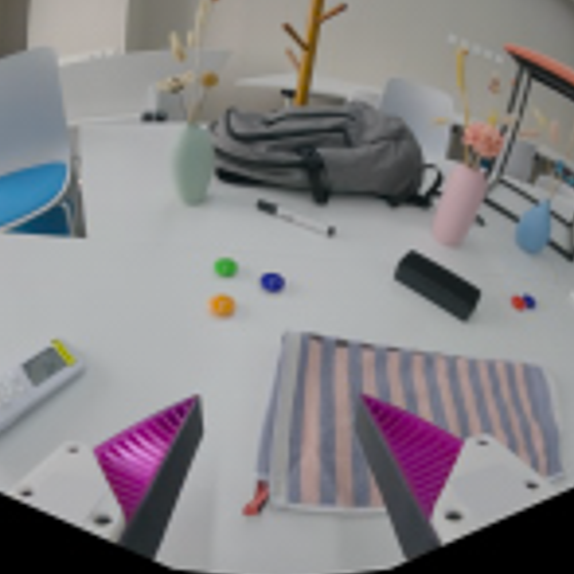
Please report the distance between the lens and the spot at x=415, y=247.
A) 57 cm
B) 17 cm
C) 31 cm
D) 10 cm
Answer: A
Could you check which is nearer to the camera, the spot at x=556, y=396 or the spot at x=525, y=326?
A) the spot at x=556, y=396
B) the spot at x=525, y=326
Answer: A
I'm trying to figure out if the spot at x=486, y=224 or the spot at x=462, y=474 is closer to the camera. Which?
A) the spot at x=462, y=474
B) the spot at x=486, y=224
Answer: A
the depth at the spot at x=259, y=333?
A) 82 cm
B) 55 cm
C) 120 cm
D) 38 cm
Answer: D
Find the depth of the spot at x=365, y=130.
A) 38 cm
B) 106 cm
C) 22 cm
D) 63 cm
Answer: D
Can you measure the spot at x=415, y=247 to the spot at x=365, y=130?
A) 27 cm
B) 79 cm
C) 46 cm
Answer: A
If you stretched a string from the spot at x=556, y=396 straight to the spot at x=462, y=474, how long would it be?
A) 64 cm
B) 38 cm
C) 22 cm
Answer: B
